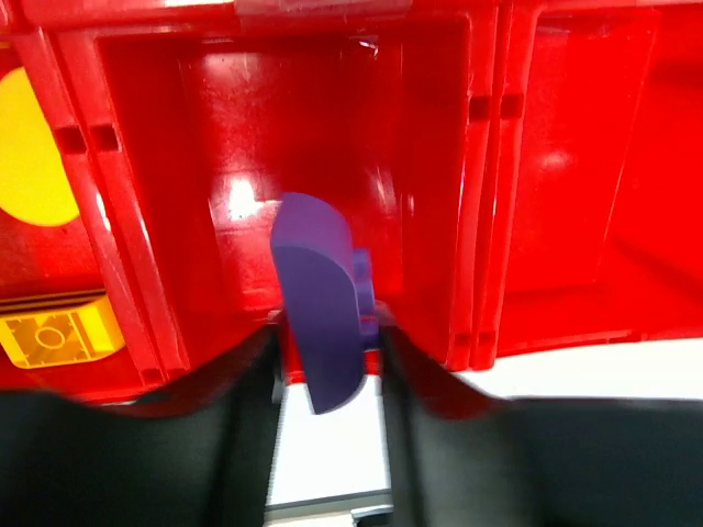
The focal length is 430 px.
Compute the distance from the fingertips to the yellow studded block at column 53, row 335. Give it in meters. Round it.
About 0.16 meters from the yellow studded block at column 53, row 335.
How far would the fingers have to move in a straight line to touch the dark purple arch at column 319, row 302? Give it in meters. Round it.
0.03 meters from the fingertips.
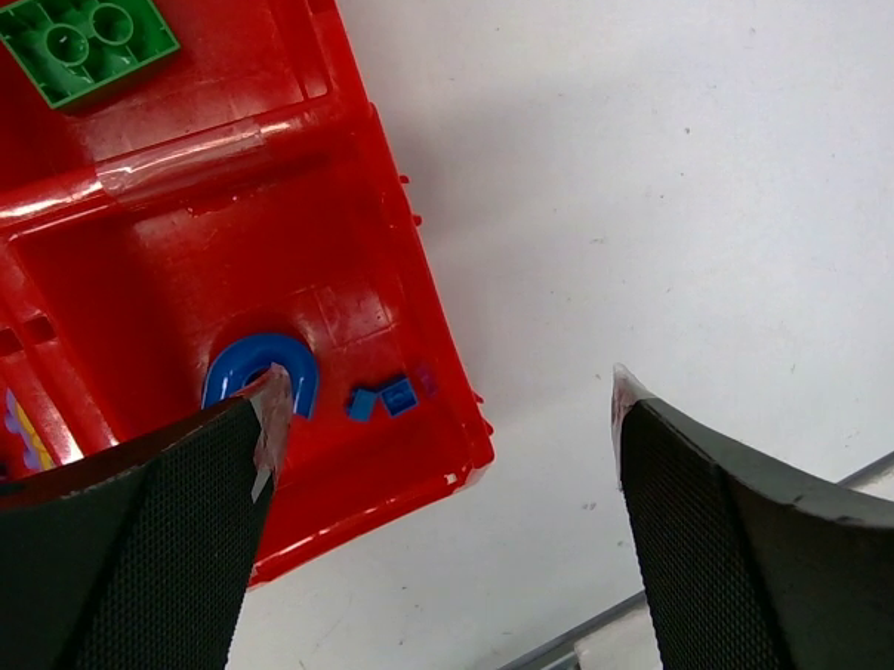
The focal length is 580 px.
Compute the distance from the fingertips to the green block at column 86, row 31. Give it in meters. Round it.
About 0.18 meters from the green block at column 86, row 31.
How far would the fingers have to move in a straight line to touch the bins at column 370, row 182? Give it in meters. Round it.
0.08 meters from the fingertips.
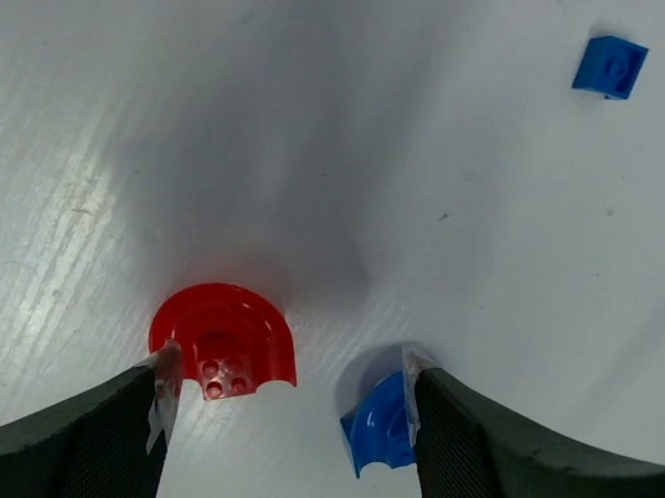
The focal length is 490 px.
Compute the distance from the fingertips to the blue arch at column 379, row 424. Give it in meters. Round it.
About 0.06 meters from the blue arch at column 379, row 424.
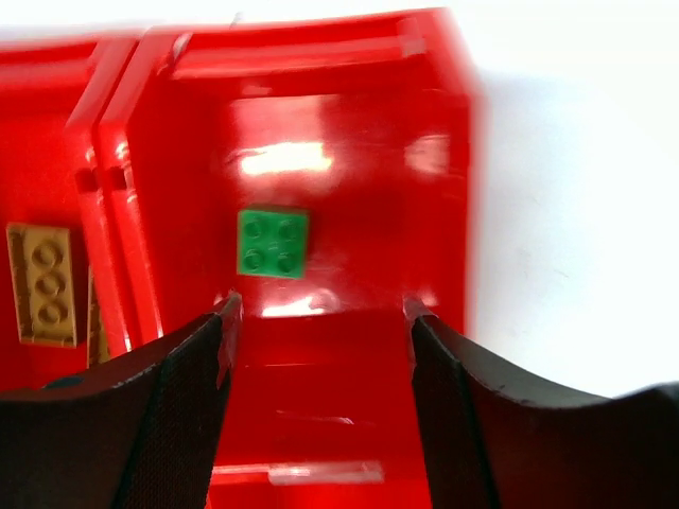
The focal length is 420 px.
Compute the distance from the fingertips to the green square block. Give it in meters. Round it.
About 0.06 meters from the green square block.
